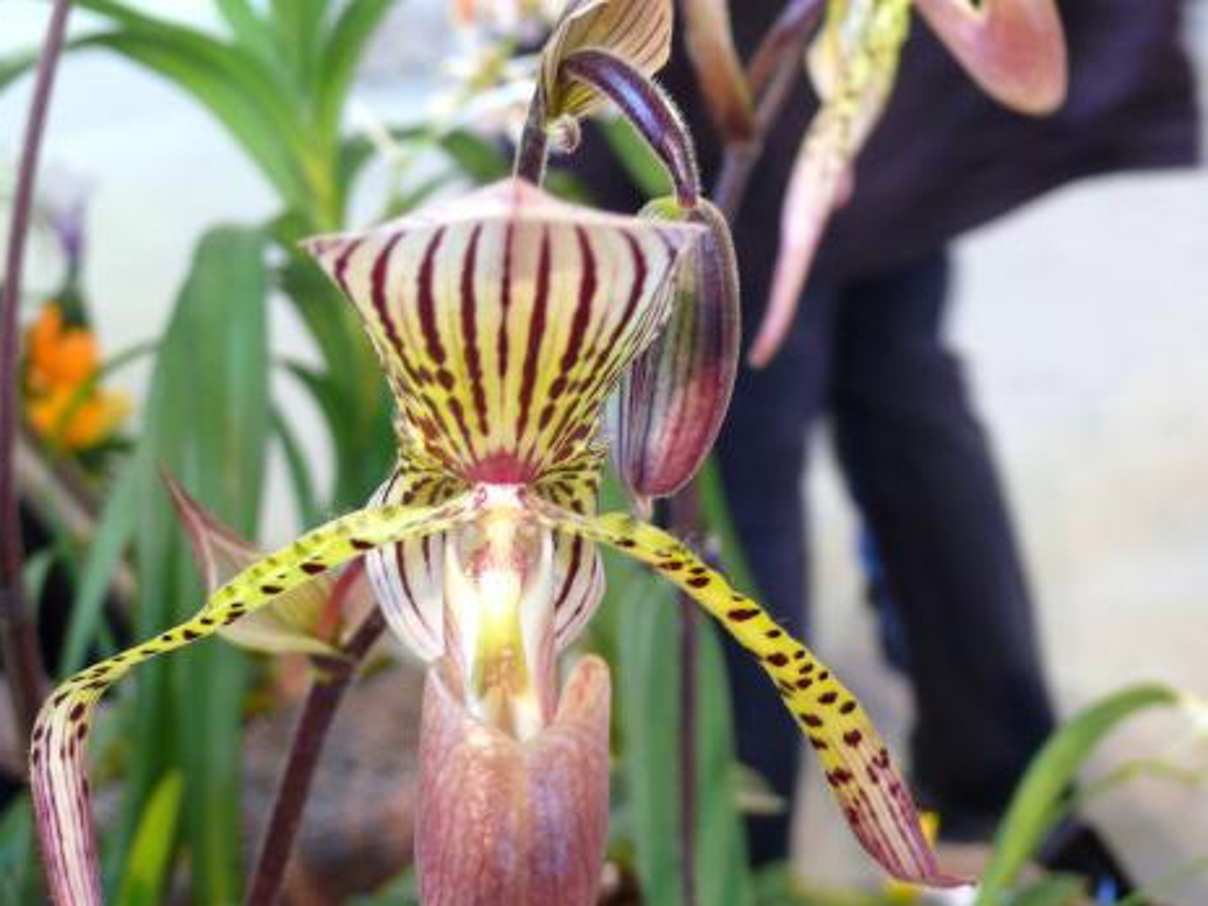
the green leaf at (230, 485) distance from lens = 53.2 centimetres
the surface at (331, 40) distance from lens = 60.4 centimetres
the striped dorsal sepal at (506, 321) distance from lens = 34.8 centimetres
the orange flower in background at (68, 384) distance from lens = 73.4 centimetres
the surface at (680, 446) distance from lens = 36.5 centimetres
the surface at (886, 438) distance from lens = 81.8 centimetres
